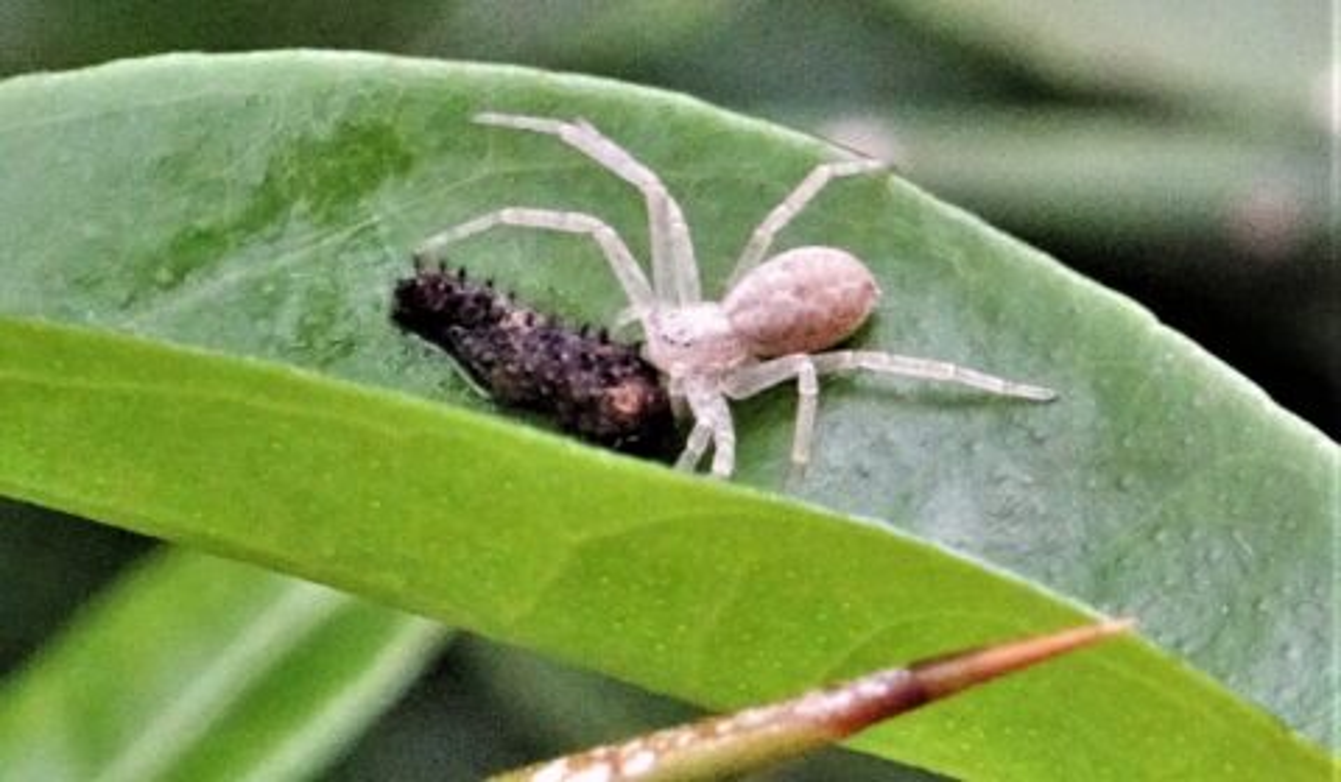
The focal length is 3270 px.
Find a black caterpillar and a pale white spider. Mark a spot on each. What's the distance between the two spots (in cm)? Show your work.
Black caterpillar: at (540, 361), depth ≈ 8.2 cm
Pale white spider: at (747, 314), depth ≈ 9.2 cm
Gap across the image ≈ 0.6 cm
Depth gap = 9.2 - 8.2 = 1.0 cm
Straight-line distance = √(gap across the image² + depth gap²) = √(0.6² + 1.0²) = 1.2 cm
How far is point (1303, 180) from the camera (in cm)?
11.1
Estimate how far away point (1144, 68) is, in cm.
10.8
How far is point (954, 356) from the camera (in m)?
0.07
